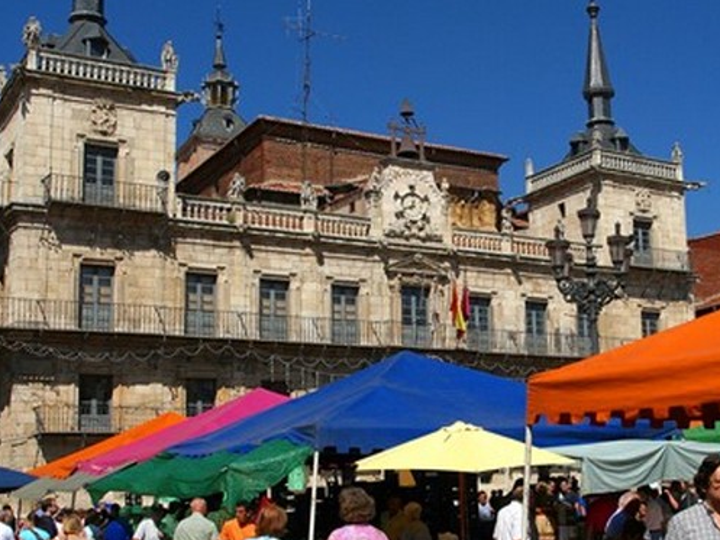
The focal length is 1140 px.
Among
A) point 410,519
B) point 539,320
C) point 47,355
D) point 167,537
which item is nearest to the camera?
point 410,519

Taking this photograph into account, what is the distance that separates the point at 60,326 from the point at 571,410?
2853 cm

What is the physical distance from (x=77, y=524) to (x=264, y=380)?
983 inches

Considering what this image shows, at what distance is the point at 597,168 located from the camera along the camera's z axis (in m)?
44.8

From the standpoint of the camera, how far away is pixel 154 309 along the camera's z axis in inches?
1437

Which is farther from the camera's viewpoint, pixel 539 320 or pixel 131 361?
pixel 539 320

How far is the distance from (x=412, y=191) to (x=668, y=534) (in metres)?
36.0

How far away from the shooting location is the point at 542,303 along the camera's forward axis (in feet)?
141

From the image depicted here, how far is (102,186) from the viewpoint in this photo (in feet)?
120

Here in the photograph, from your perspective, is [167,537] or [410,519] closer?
[410,519]

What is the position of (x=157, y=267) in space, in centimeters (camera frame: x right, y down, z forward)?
(-636, -8, 3709)

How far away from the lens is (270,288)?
38885 millimetres

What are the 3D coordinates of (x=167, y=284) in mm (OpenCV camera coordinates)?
(-6049, 474, 37100)

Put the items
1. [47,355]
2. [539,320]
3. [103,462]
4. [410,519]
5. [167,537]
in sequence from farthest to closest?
[539,320]
[47,355]
[103,462]
[167,537]
[410,519]

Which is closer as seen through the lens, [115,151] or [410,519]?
[410,519]

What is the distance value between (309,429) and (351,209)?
1209 inches

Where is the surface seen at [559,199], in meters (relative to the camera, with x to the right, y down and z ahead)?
(8.39, -3.00, 47.22)

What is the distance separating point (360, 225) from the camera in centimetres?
4052

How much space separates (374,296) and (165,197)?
312 inches

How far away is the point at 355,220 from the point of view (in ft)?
133

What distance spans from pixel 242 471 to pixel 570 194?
3447 cm

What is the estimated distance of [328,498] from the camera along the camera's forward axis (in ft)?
64.5

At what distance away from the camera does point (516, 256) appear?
42.4 metres
